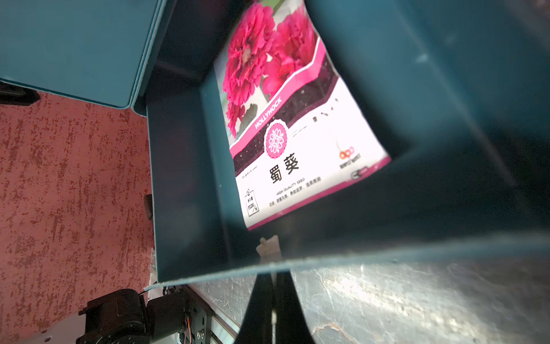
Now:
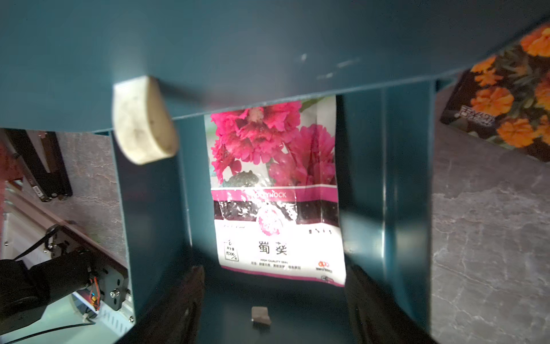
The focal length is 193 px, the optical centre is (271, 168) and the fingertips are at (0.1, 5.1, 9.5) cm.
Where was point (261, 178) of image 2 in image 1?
[259, 102]
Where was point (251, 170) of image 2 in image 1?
[251, 103]
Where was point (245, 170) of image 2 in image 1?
[248, 108]
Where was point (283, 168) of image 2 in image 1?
[272, 75]
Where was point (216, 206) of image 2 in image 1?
[235, 164]
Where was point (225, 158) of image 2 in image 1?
[235, 113]
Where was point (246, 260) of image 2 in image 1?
[264, 204]
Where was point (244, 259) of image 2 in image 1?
[262, 205]
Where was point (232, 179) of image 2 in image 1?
[241, 126]
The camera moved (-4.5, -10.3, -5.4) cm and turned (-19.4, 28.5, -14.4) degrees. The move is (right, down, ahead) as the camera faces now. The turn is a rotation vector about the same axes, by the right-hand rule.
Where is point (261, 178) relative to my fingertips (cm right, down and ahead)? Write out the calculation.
In image 1: (259, 102)
Lens distortion: small
Corrected for the turn = (259, 102) rotated by (19.4, -28.5, 14.4) degrees = (171, -22)
Disparity in y = -22 - 178 = -200 px
Pixels from centre = -22 - 168 = -190 px
Depth = (focal length * move down - pixels from centre * move ahead) / disparity = (193 * (-10.3) - (-190) * (-5.4)) / (-200) = (-1987.9 - 1026) / (-200) = -3013.9 / (-200) = 15.1 cm
Right of the camera = (x - centre x) * depth / focal length = (261 - 271) * 15.1 / 193 = -0.8 cm
Down from the camera = (y - centre y) * depth / focal length = (178 - 168) * 15.1 / 193 = 0.8 cm
From the fingertips = (right, down, depth) - fingertips = (-0.8, 0.8, 15.1) - (0.1, 5.1, 9.5) = (-0.9, -4.3, 5.6) cm
Between the fingers? no
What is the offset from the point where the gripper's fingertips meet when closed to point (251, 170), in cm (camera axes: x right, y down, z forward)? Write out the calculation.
In image 1: (251, 103)
Lens distortion: small
Corrected for the turn = (251, 103) rotated by (19.4, -28.5, 14.4) degrees = (158, -28)
Disparity in y = -28 - 170 = -198 px
Pixels from centre = -28 - 168 = -196 px
Depth = (focal length * move down - pixels from centre * move ahead) / disparity = (193 * (-10.3) - (-196) * (-5.4)) / (-198) = (-1987.9 - 1058.4) / (-198) = -3046.3 / (-198) = 15.4 cm
Right of the camera = (x - centre x) * depth / focal length = (251 - 271) * 15.4 / 193 = -1.6 cm
Down from the camera = (y - centre y) * depth / focal length = (170 - 168) * 15.4 / 193 = 0.2 cm
From the fingertips = (right, down, depth) - fingertips = (-1.6, 0.2, 15.4) - (0.1, 5.1, 9.5) = (-1.7, -4.9, 5.9) cm
Between the fingers? no
